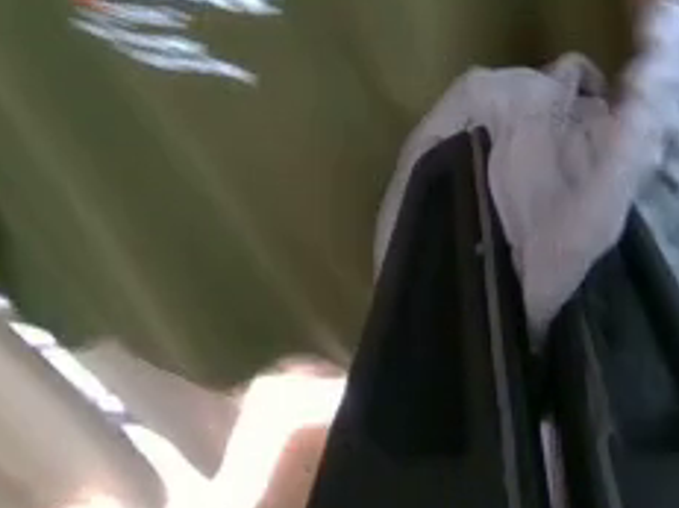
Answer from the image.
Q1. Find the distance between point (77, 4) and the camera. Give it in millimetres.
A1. That's 464 mm.

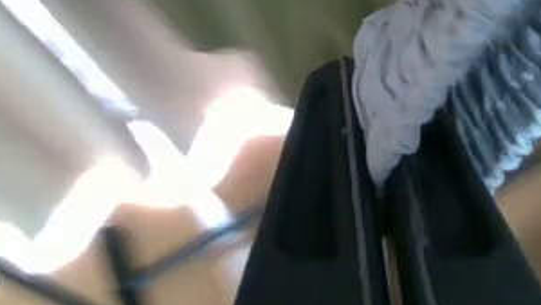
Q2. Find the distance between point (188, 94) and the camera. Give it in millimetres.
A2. That's 926 mm.

